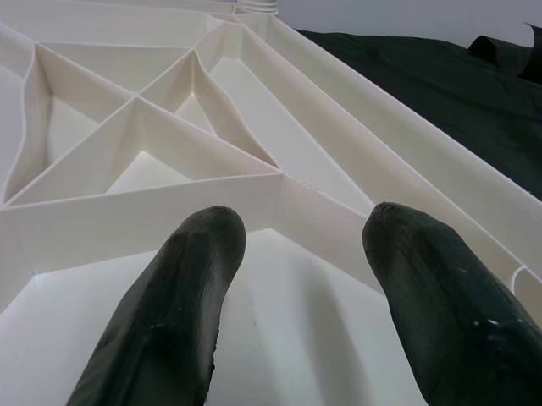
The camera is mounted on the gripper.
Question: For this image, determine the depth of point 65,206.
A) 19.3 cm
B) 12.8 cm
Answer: B) 12.8 cm

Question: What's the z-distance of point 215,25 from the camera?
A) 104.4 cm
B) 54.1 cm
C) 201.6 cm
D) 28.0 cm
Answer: D) 28.0 cm

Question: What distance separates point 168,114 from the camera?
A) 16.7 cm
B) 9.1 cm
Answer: A) 16.7 cm

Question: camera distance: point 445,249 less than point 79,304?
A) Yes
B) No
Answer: A) Yes

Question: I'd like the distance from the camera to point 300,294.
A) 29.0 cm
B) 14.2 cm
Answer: B) 14.2 cm

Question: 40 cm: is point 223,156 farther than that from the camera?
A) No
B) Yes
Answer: A) No

